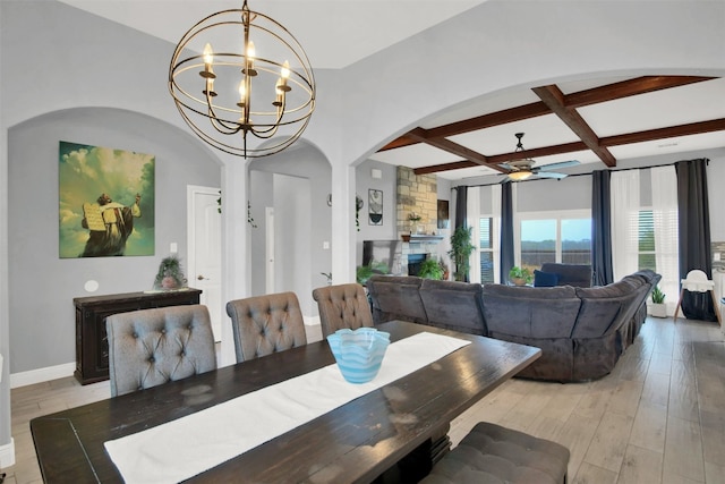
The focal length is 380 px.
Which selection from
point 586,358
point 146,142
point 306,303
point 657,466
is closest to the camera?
point 657,466

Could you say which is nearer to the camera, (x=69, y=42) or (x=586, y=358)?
(x=69, y=42)

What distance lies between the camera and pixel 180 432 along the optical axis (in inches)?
48.5

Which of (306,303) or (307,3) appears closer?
(307,3)

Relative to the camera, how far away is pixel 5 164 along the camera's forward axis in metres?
2.45

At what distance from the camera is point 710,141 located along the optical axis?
5824 millimetres

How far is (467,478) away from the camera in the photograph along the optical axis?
4.50 feet

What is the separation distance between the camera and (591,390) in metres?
3.40

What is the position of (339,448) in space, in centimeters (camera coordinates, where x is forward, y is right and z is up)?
(114, -7, -62)

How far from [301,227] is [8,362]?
446 centimetres

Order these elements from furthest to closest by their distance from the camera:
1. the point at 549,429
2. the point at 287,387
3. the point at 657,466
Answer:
the point at 549,429 > the point at 657,466 > the point at 287,387

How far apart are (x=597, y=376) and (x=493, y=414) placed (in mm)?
1367

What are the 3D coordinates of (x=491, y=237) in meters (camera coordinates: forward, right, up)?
(8.89, 3.02, 0.11)

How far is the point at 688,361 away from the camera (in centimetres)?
417

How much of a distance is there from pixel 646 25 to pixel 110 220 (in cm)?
492

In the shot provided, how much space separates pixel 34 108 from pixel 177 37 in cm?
133

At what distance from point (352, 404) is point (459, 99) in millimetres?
2618

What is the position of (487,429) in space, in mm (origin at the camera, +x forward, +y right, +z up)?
(1725, 570, -852)

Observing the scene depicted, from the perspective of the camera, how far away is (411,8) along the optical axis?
3.03m

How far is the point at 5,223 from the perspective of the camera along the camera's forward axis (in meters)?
2.47

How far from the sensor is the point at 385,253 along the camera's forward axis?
698 cm

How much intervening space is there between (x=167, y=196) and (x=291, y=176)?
6.78 ft

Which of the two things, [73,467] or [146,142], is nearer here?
[73,467]
